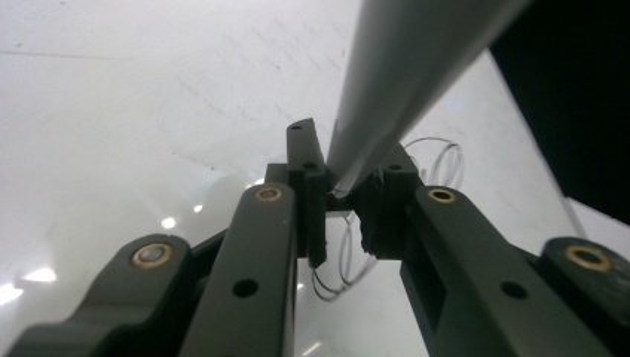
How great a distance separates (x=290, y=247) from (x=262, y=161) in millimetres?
70

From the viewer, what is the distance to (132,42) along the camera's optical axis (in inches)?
4.47

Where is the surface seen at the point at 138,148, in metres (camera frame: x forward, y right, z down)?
(0.105, -0.058, -0.010)

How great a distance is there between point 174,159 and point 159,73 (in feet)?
0.108

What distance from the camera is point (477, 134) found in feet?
0.741

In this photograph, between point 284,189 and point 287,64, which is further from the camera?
point 287,64

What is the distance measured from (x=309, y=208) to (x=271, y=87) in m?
0.075

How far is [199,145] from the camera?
0.116m

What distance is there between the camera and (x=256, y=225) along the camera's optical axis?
67 millimetres

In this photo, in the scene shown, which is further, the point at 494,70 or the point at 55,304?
the point at 494,70

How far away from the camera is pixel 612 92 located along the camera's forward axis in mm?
327

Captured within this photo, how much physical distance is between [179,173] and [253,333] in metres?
0.077

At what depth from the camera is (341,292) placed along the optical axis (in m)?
0.129

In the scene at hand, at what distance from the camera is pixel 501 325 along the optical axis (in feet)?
0.153

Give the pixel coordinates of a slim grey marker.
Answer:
[387, 95]

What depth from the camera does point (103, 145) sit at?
3.92 inches

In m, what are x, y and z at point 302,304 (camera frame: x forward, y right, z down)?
(0.119, -0.005, 0.046)

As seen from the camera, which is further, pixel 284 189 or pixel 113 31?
pixel 113 31
